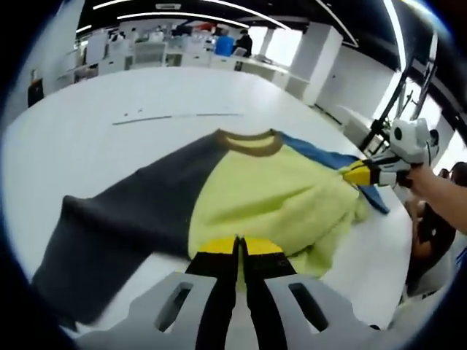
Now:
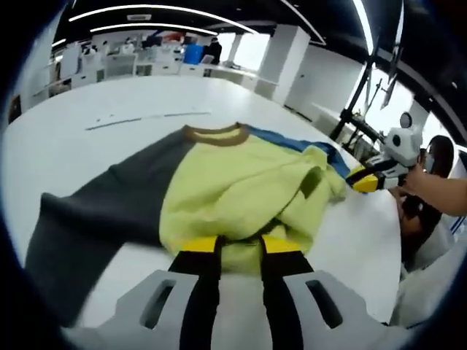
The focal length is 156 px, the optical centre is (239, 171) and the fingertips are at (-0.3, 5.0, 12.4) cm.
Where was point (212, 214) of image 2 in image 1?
[242, 231]
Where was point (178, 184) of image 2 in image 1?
[209, 196]
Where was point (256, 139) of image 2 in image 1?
[290, 151]
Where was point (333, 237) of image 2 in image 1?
[349, 260]
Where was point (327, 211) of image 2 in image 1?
[347, 232]
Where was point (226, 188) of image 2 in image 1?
[258, 204]
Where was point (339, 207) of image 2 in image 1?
[359, 228]
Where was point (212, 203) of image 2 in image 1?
[243, 219]
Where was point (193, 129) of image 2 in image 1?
[225, 134]
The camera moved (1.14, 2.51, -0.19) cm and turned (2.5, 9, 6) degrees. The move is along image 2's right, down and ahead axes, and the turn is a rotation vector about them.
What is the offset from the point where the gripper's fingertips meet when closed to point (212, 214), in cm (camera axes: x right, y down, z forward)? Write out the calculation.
Match in image 1: (242, 231)
Lens distortion: too large to triangulate
Estimated depth: about 13.1 cm
Right of the camera: about -2.4 cm
Down from the camera: about 3.7 cm
From the fingertips = (right, down, depth) - fingertips = (-2.4, 3.7, 13.1) - (-0.3, 5.0, 12.4) = (-2.1, -1.3, 0.7) cm
Would the fingertips close on that exact spot? maybe
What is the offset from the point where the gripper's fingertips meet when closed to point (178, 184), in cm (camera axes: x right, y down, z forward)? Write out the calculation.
Match in image 1: (209, 196)
Lens distortion: small
With the camera's turn undone = (209, 196) rotated by (-2.5, -9, -6) degrees = (186, 209)
Parallax in y = 209 - 184 = 25 px
Pixels from centre = 209 - 171 = 38 px
Depth = (focal length * move down - pixels from centre * move ahead) / parallax = (156 * 2.51 - 38 * (-0.19)) / 25 = (391.56 - (-7.22)) / 25 = 398.78 / 25 = 16.0 cm
Right of the camera: about -6.7 cm
Down from the camera: about 1.4 cm
From the fingertips = (right, down, depth) - fingertips = (-6.7, 1.4, 16.0) - (-0.3, 5.0, 12.4) = (-6.4, -3.6, 3.6) cm
Would the fingertips close on that exact spot? no
